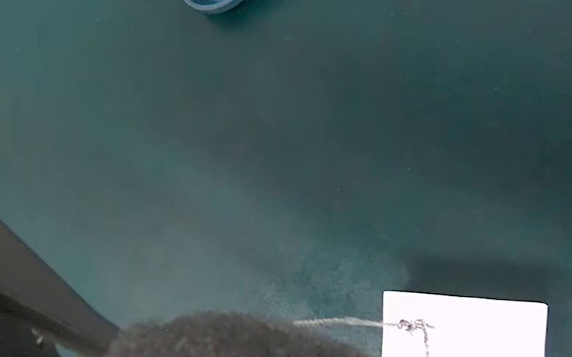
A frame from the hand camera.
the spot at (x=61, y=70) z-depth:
43.1 centimetres
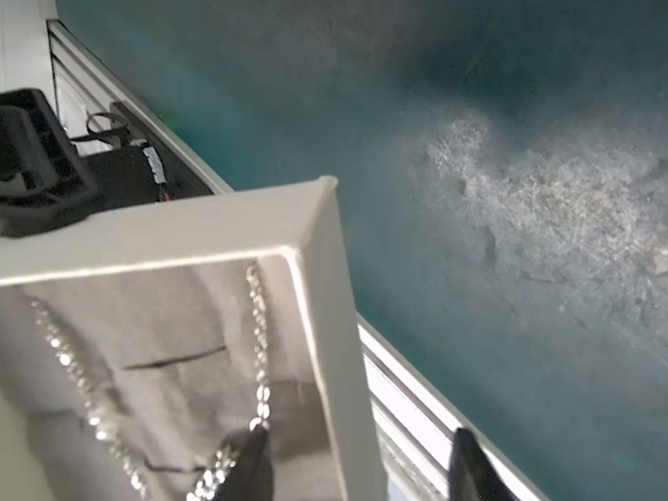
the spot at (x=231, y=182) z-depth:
40.2 centimetres
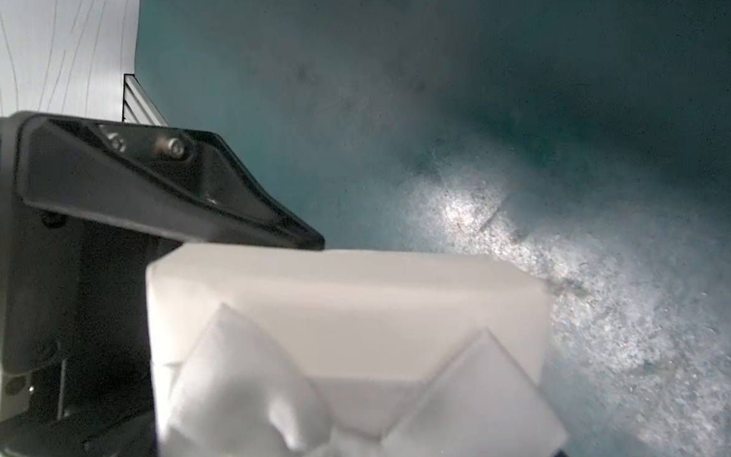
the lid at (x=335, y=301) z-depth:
7.2 centimetres
